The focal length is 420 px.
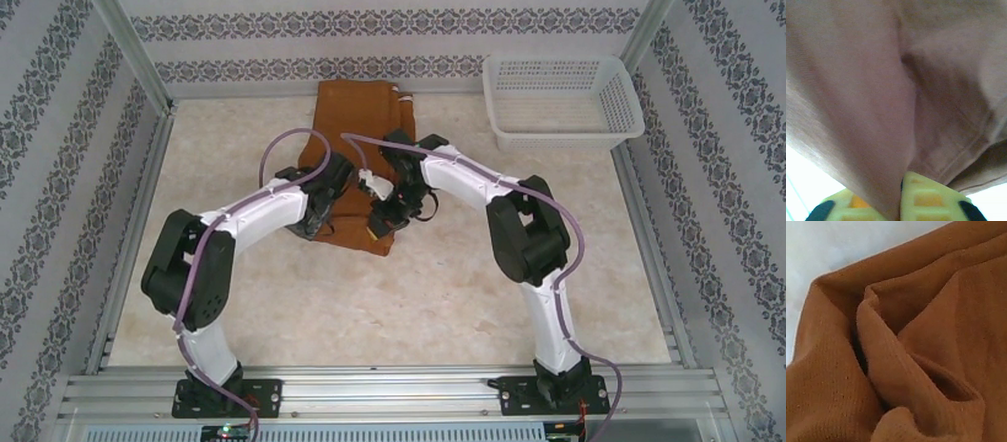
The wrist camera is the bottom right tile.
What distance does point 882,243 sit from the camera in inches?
5.77

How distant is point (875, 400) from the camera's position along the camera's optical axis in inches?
4.02

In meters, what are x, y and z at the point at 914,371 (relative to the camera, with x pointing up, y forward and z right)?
(-0.010, 0.104, 0.004)

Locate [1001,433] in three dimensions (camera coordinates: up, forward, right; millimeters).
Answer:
(-37, 150, 39)

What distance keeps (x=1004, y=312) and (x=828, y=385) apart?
0.076 m

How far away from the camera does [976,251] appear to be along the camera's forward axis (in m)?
0.147

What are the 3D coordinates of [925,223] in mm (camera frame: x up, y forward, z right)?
(39, 150, 11)

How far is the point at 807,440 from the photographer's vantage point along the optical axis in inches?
3.58

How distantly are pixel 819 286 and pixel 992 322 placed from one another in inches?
2.47

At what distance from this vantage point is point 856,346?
0.123 meters

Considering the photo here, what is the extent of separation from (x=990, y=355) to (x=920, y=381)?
0.191 feet

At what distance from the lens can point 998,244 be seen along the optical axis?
0.149 metres

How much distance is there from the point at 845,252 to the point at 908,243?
0.022m

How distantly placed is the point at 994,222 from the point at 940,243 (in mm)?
22

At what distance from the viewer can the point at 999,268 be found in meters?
0.149

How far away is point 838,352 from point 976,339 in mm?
57

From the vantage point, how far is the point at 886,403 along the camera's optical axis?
0.336 ft

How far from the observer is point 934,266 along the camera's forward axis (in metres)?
0.145
